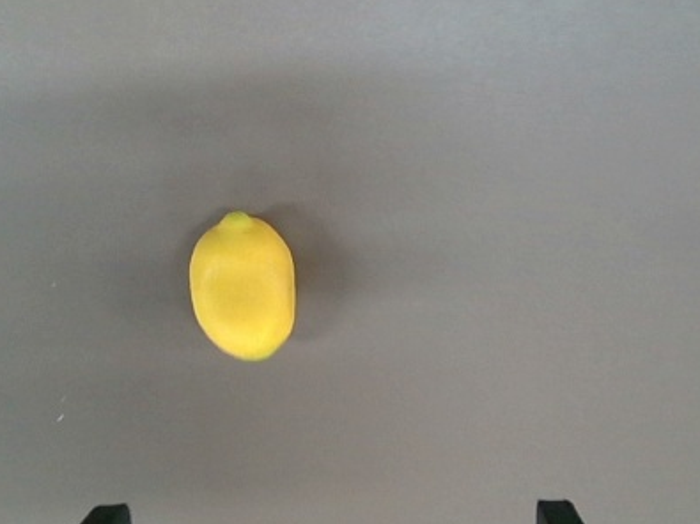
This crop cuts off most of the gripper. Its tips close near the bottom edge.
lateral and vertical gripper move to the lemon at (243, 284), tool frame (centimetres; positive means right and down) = (-6.5, -2.2)
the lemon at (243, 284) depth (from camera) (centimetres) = 39.4
